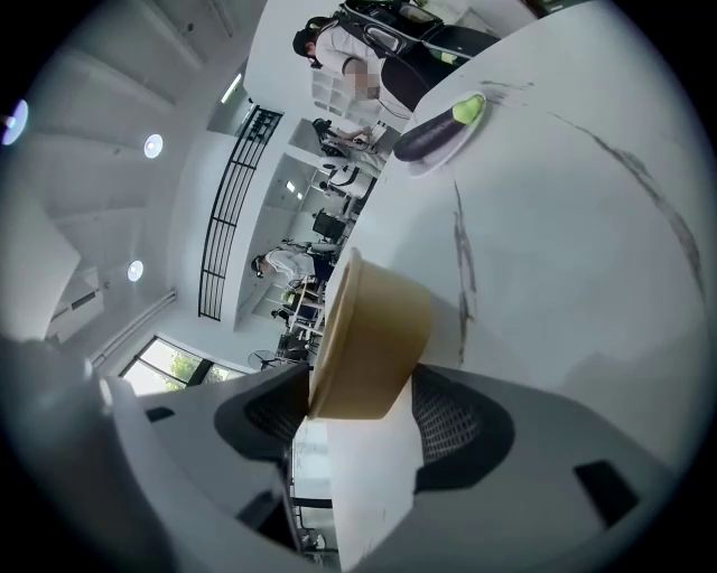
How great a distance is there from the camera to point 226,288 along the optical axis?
383.4 cm

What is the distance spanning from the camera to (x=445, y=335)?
0.455 feet

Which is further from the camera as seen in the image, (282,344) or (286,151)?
(282,344)

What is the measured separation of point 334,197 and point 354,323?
370.5cm

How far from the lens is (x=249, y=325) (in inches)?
191.21

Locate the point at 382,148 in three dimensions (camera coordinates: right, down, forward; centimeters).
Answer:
(37.0, -207.0, 217.1)

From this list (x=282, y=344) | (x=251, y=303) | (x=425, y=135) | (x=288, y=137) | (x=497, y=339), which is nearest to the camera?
(x=497, y=339)

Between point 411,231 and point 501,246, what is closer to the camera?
point 501,246

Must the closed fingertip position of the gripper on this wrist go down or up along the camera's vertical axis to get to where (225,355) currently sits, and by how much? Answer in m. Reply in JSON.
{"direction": "down", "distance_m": 1.795}

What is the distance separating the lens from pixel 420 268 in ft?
0.559

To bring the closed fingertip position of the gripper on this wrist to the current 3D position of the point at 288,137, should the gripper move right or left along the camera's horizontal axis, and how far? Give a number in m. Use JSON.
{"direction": "left", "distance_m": 1.522}

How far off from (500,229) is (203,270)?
5.534 m

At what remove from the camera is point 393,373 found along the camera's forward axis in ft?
0.479

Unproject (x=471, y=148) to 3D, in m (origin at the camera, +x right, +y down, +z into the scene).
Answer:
(0.122, -0.147, 0.134)

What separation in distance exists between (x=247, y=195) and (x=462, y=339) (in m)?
4.523

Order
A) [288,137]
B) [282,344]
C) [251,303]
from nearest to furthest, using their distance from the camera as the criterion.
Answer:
[288,137] < [282,344] < [251,303]

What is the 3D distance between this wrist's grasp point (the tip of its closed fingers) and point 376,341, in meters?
0.038

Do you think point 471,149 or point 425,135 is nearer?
point 471,149

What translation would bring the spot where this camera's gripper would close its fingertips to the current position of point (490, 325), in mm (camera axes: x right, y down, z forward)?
(115, -19, 10)

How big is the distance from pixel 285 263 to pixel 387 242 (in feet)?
5.991

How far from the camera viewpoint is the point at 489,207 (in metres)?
0.122

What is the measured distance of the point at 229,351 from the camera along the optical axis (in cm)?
367.5

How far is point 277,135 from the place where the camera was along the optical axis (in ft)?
9.230

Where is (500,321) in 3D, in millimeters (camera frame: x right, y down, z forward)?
(115, 31, 113)

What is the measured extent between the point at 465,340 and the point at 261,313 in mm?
6579

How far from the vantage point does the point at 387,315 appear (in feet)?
0.444

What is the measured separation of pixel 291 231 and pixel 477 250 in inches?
312.82
